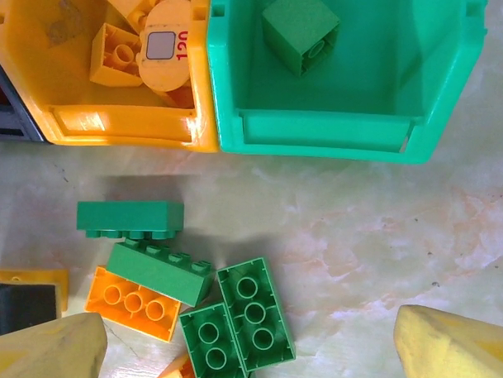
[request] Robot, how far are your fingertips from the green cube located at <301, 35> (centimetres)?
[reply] 17.0 centimetres
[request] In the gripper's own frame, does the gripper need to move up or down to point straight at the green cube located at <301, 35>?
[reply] up
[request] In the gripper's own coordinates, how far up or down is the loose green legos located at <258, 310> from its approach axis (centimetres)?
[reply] down by 7.6 centimetres
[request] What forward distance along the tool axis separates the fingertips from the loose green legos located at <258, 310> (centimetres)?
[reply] 8.5 centimetres
